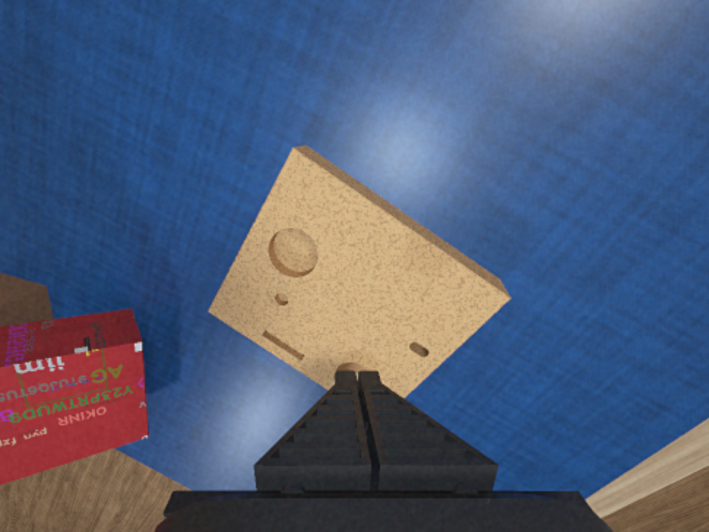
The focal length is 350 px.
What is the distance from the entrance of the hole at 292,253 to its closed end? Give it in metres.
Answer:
0.007
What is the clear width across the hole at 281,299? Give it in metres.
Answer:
0.006
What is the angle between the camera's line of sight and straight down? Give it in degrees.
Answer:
22
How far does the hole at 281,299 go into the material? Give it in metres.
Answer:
0.004
